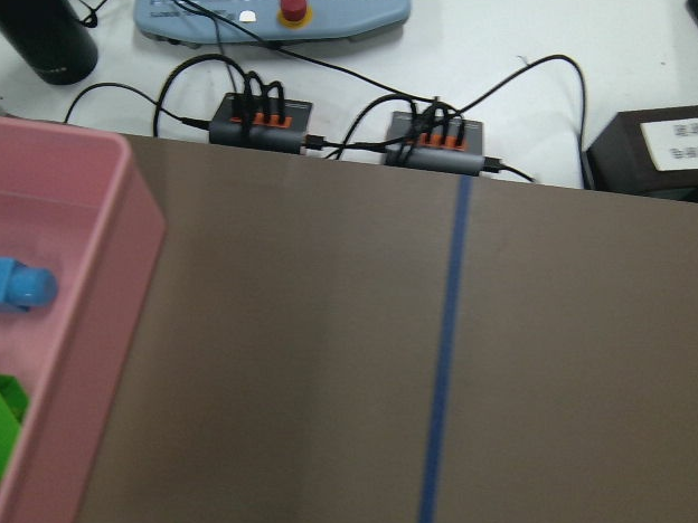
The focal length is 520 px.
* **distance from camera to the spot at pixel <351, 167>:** 41.1 centimeters.
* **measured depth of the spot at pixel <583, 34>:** 58.8 centimeters.
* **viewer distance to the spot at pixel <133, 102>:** 55.4 centimeters.
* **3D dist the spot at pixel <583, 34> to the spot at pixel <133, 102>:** 50.8 centimeters.
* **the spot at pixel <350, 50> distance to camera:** 57.6 centimeters.
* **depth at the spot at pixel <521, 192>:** 40.5 centimeters.
